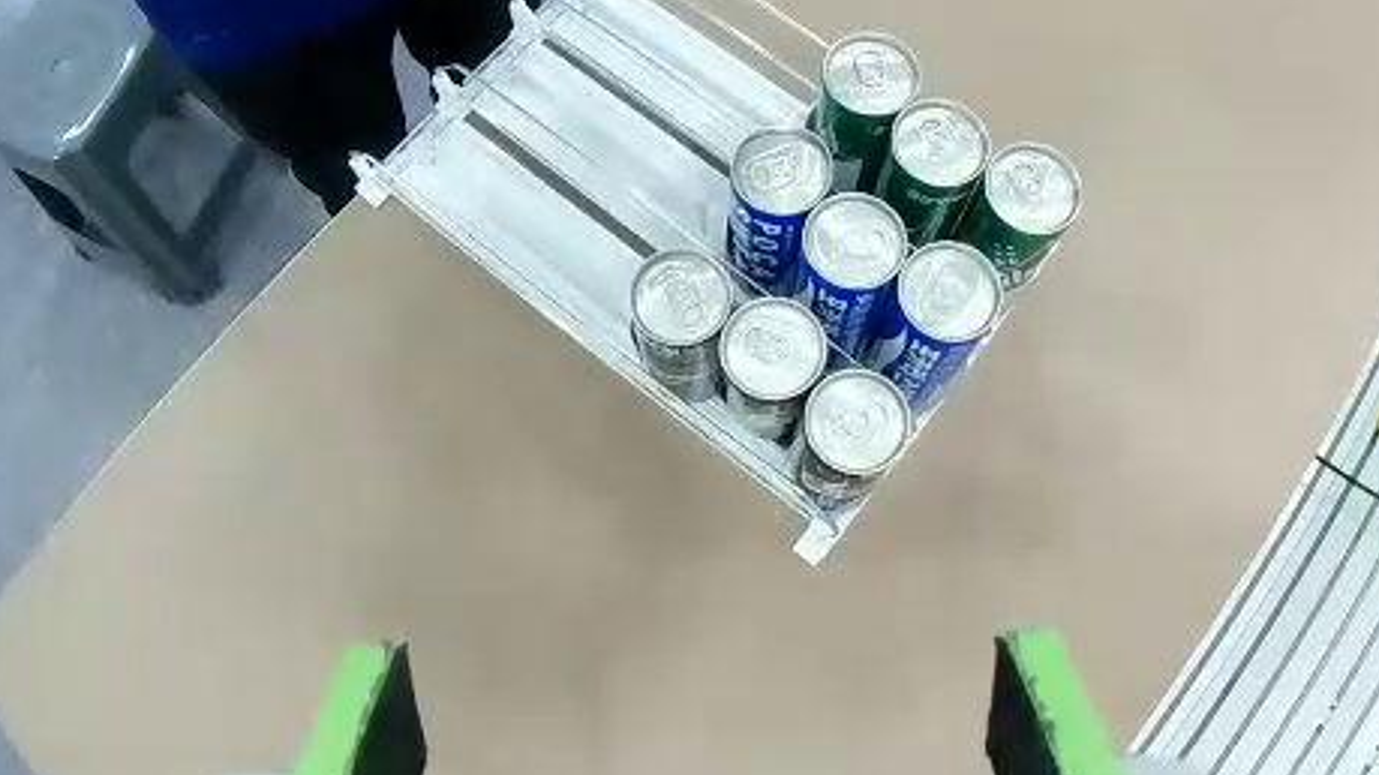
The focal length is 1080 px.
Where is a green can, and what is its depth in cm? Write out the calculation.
Position in the image: (938, 145)
Endpoints: (887, 163), (978, 183)
Apparent size = sqrt((978 - 887)^2 + (183 - 163)^2) = 93 px
Actual size ≈ 4.8 cm
Distance from the camera = focal length * actual size / apparent size = 1080 * 4.8 / 93 = 55.7 cm
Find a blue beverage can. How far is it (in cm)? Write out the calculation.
Position in the image: (947, 283)
Endpoints: (896, 304), (977, 344)
Apparent size = sqrt((977 - 896)^2 + (344 - 304)^2) = 90 px
Actual size ≈ 4.4 cm
Distance from the camera = focal length * actual size / apparent size = 1080 * 4.4 / 90 = 52.8 cm
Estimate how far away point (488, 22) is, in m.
1.029
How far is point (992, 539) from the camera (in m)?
0.615
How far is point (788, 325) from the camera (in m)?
0.525
